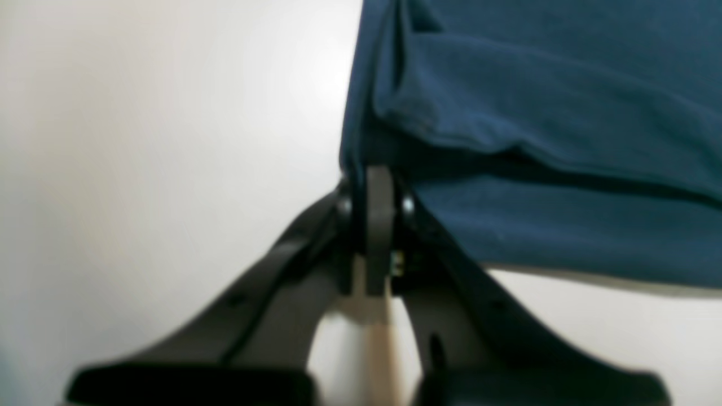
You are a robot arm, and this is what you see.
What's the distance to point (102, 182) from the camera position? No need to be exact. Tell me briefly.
Estimated at 10 centimeters.
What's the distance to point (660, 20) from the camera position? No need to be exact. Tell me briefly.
Estimated at 14 centimeters.
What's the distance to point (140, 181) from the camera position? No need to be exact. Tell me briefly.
Estimated at 10 centimeters.
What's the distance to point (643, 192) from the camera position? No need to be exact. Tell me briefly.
Estimated at 14 centimeters.
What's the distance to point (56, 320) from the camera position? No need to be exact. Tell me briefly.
Estimated at 10 centimeters.
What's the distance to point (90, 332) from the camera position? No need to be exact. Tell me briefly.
Estimated at 10 centimeters.
